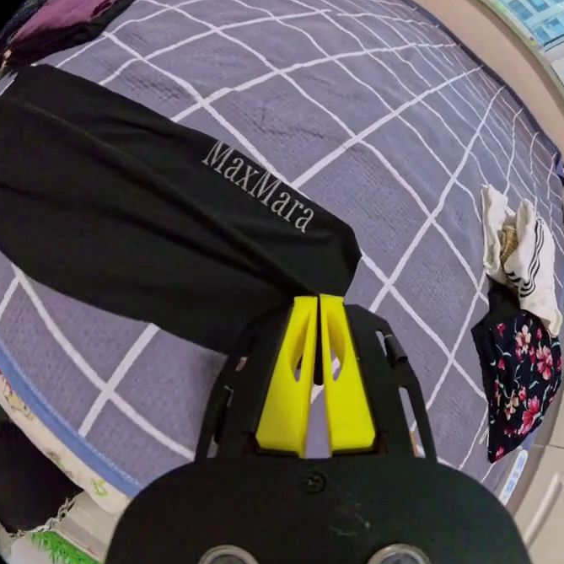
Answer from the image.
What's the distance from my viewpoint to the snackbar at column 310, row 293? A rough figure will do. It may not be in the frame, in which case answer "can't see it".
can't see it
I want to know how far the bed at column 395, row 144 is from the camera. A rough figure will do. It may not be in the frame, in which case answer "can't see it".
35 centimetres
